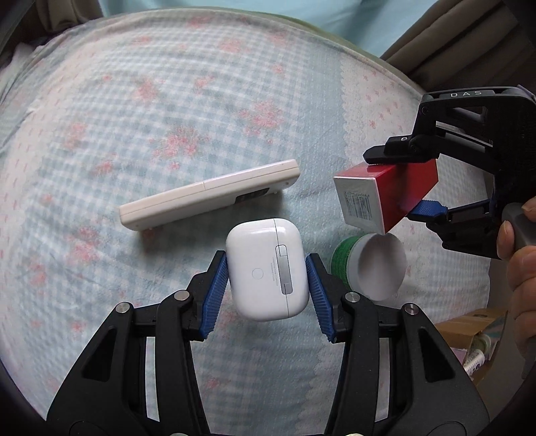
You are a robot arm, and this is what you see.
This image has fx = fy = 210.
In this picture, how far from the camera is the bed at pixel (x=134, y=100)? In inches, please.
That's 8.5 inches.
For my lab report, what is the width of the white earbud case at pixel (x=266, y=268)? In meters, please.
0.042 meters, roughly.
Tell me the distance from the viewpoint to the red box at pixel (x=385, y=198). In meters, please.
Close to 0.134 meters.
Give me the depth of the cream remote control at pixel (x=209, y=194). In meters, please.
Around 0.161 meters.
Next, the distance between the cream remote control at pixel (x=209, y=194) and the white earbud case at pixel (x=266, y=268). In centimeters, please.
I get 8.5 centimeters.
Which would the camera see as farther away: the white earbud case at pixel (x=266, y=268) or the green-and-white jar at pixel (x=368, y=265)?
Looks like the green-and-white jar.
